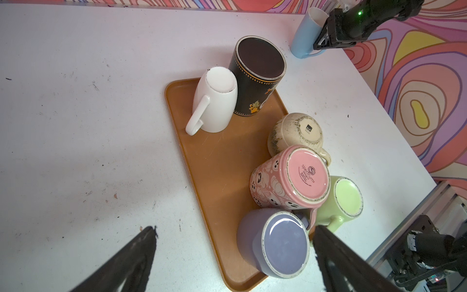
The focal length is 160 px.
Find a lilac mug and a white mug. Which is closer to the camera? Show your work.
Lilac mug: pixel (273, 244), depth ≈ 21.4 cm
White mug: pixel (214, 100), depth ≈ 26.3 cm
Compare the depths: 21.4 < 26.3
Closer: lilac mug
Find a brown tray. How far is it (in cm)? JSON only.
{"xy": [222, 155], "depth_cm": 32.8}
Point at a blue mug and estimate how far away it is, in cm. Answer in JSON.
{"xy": [312, 24], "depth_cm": 43.4}
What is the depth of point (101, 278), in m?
0.061
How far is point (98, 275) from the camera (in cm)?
6.2
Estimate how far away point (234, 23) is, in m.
0.497
